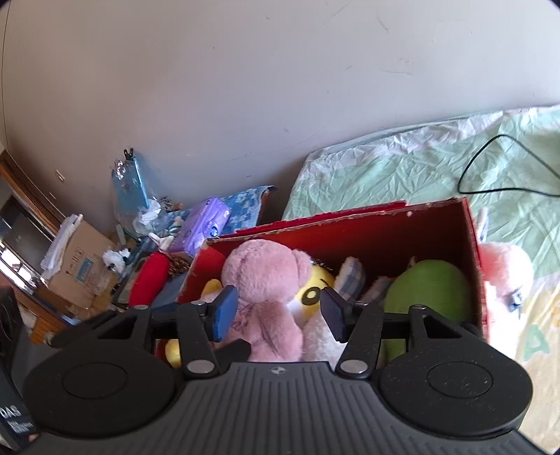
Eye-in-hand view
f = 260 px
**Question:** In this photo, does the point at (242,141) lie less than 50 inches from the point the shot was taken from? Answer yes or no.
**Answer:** yes

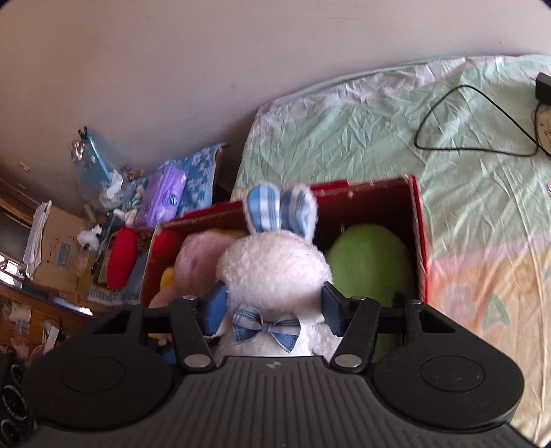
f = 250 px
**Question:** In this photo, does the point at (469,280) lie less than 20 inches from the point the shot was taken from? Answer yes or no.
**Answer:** yes

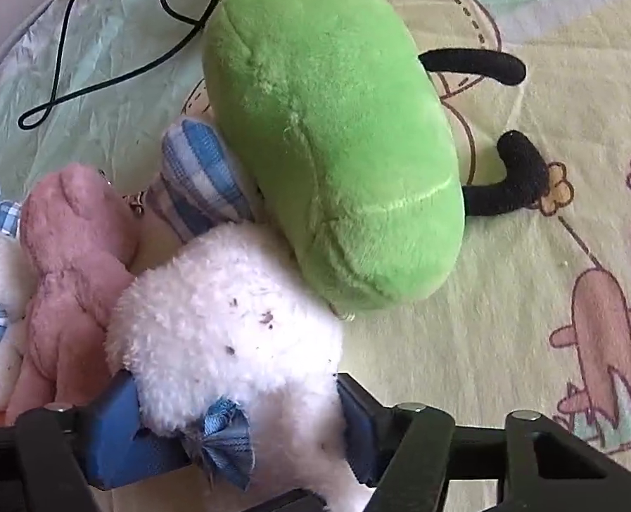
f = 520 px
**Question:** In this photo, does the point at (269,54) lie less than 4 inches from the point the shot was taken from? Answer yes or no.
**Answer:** no

